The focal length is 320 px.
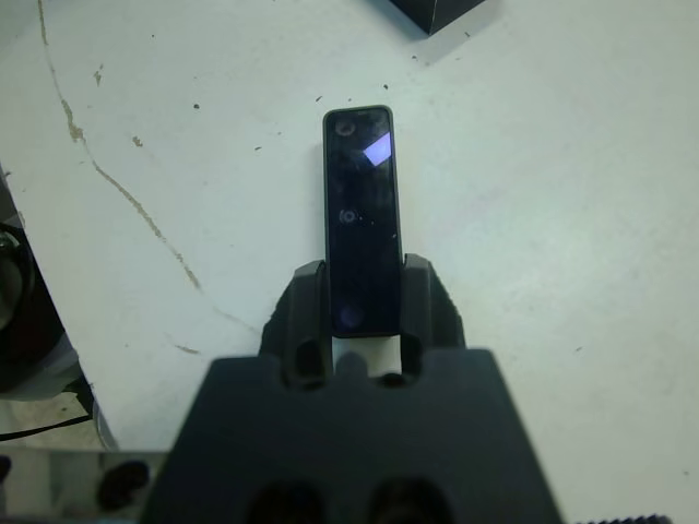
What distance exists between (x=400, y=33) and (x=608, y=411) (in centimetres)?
18.3

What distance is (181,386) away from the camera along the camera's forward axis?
0.406 ft

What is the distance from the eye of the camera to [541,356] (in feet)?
0.395

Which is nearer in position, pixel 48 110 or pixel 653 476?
pixel 653 476

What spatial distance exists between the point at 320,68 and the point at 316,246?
0.287 feet

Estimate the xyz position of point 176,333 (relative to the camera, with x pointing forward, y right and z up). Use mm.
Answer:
(128, -73, -21)

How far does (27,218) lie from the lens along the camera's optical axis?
143 millimetres

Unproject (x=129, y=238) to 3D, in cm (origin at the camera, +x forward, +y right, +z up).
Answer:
(13.8, -9.9, 1.8)

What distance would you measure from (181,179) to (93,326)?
2.80 inches

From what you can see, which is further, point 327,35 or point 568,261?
point 327,35

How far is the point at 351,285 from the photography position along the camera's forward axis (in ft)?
0.359

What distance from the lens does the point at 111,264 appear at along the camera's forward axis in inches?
5.35

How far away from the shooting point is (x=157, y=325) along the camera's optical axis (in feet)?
0.424

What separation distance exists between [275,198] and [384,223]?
54 millimetres

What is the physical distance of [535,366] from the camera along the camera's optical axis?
120 mm

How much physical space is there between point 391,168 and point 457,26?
0.096m

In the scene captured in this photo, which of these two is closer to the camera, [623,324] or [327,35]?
[623,324]

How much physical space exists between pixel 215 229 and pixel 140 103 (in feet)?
0.256

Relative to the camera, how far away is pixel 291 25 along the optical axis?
0.518ft

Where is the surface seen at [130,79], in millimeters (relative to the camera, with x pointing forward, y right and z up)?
(156, -113, 98)

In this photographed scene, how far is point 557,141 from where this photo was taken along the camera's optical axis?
0.138 m
